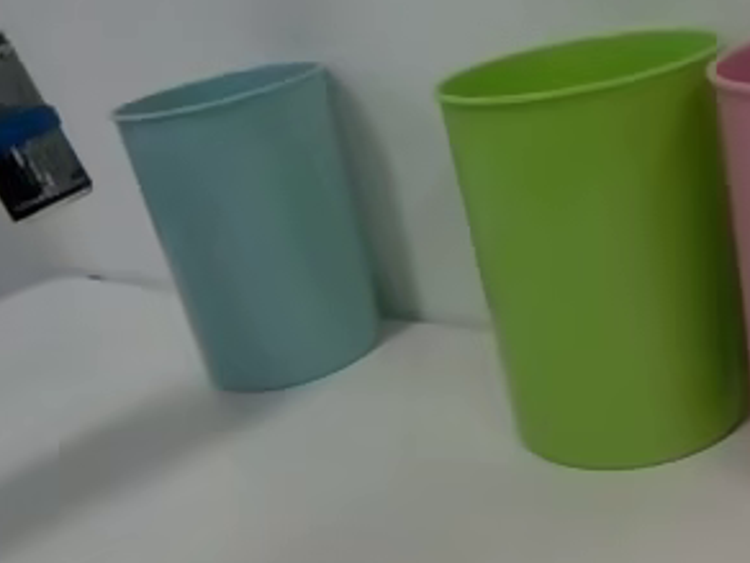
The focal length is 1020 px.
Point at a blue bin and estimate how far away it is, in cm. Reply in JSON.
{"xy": [252, 204], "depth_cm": 69.7}
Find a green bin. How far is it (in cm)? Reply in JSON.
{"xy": [599, 214], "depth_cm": 50.0}
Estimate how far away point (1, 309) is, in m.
1.117
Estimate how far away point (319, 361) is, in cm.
77.5
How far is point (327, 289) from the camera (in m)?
0.760
